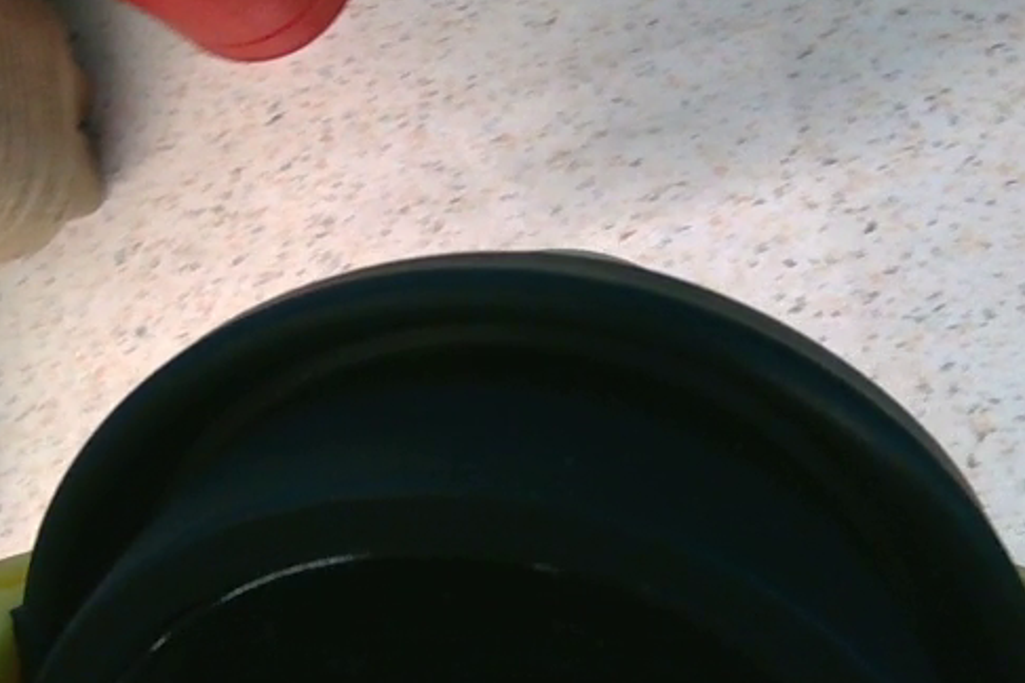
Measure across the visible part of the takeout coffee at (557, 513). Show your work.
True size: about 7.7 cm
Opposite edges: (47, 513), (981, 513)
Apparent size = 981 - 47 = 934 px
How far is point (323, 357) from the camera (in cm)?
6.7
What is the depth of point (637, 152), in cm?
29.4
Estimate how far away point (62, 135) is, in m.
0.29
